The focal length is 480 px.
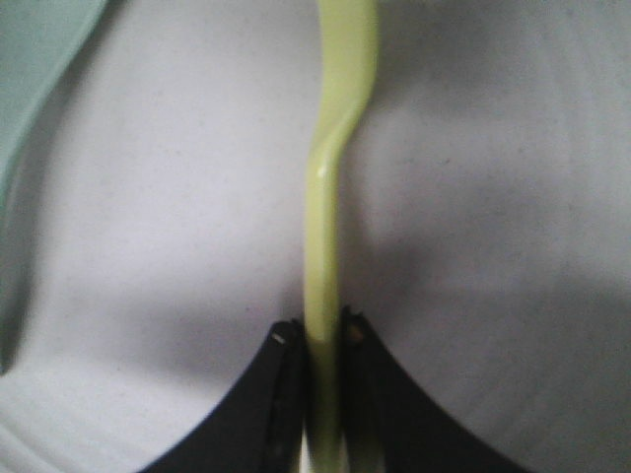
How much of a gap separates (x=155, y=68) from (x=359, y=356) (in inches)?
3.13

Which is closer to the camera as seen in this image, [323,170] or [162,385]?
[323,170]

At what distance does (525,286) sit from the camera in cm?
12.0

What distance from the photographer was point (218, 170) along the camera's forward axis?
118 mm

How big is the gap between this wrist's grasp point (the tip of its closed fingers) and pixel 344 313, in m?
0.012

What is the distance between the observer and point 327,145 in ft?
0.350

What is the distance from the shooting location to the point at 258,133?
0.379 ft

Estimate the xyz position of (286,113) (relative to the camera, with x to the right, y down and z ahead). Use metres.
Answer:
(-0.006, -0.026, 0.115)

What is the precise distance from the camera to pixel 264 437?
0.069 meters

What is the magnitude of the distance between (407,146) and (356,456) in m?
0.068

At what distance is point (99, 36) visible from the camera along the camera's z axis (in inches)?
4.46

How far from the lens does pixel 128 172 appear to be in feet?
0.388

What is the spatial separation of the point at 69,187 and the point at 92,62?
0.030 m

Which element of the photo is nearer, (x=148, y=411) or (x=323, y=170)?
(x=323, y=170)

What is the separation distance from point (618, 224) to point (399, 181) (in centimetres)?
5.3

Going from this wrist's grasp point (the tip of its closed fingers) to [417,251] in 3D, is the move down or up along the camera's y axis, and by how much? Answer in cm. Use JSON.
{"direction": "up", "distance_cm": 2.5}

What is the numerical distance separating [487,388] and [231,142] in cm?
8.9

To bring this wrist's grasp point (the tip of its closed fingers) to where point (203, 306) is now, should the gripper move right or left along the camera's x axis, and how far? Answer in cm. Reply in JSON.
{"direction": "left", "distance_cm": 3.1}

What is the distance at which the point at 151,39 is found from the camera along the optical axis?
4.45 inches

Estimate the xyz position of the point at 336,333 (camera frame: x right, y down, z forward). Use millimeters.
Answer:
(5, 24, 108)

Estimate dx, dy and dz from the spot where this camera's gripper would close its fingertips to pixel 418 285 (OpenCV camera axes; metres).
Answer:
(0.023, -0.017, 0.004)

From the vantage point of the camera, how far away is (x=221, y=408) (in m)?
0.078

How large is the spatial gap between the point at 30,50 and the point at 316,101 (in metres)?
0.068

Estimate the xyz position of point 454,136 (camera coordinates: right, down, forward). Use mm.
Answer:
(33, -21, 114)
